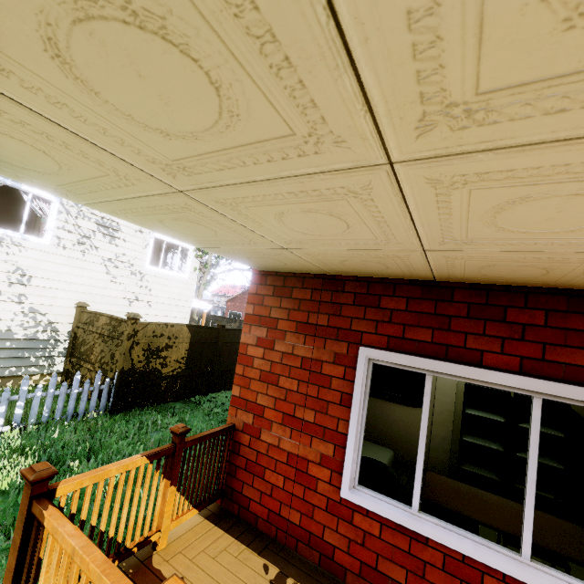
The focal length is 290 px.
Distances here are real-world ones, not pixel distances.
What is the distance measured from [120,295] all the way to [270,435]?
9258mm

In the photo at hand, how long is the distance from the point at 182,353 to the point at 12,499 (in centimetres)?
509

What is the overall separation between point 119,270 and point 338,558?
10.4m

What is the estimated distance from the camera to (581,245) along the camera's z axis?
1349 mm

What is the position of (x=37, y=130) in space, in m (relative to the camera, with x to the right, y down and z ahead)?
(-0.92, -0.58, 1.05)

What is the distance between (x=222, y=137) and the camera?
92cm

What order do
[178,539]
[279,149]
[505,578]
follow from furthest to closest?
[178,539] → [505,578] → [279,149]

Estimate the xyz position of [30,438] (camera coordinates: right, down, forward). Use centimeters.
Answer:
(-503, 282, 562)

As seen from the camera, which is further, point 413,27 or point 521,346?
point 521,346

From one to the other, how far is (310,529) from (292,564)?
32cm

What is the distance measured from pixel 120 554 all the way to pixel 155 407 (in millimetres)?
6437

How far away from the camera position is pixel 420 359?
2.58 metres

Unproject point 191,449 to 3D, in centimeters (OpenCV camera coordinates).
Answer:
(-101, 158, 293)

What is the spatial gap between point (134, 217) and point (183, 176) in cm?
102

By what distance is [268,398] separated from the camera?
3.30m

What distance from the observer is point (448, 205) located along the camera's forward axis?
1153 millimetres

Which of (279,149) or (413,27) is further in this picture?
(279,149)

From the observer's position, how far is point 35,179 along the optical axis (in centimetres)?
158

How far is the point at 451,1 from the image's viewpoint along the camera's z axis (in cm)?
46

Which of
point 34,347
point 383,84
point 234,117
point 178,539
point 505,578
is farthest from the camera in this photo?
point 34,347

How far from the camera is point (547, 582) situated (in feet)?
6.53

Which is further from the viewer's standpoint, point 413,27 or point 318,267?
point 318,267

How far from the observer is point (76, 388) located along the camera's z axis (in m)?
6.65
